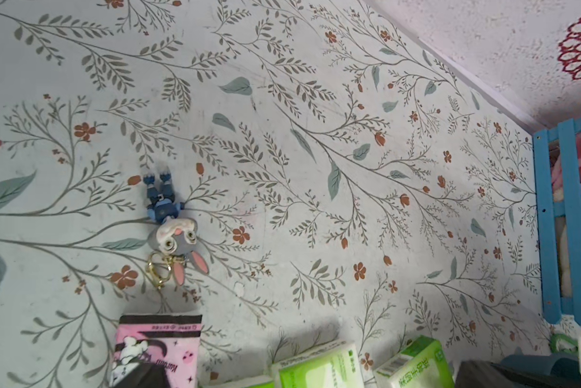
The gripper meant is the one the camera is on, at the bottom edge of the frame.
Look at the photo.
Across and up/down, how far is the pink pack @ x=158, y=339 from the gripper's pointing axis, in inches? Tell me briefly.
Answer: Shift 4.2 in left and 3.4 in down.
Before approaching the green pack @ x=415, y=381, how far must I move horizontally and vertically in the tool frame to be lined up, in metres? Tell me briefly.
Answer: Move 0.091 m right and 0.199 m down.
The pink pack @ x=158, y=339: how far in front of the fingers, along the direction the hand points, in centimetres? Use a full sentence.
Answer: The fingertips would draw level with the pink pack @ x=158, y=339 after a forward move of 8.7 cm.
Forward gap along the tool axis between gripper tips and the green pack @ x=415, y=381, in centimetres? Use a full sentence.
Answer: The green pack @ x=415, y=381 lies ahead of the gripper tips, along the gripper axis, by 13.7 cm.
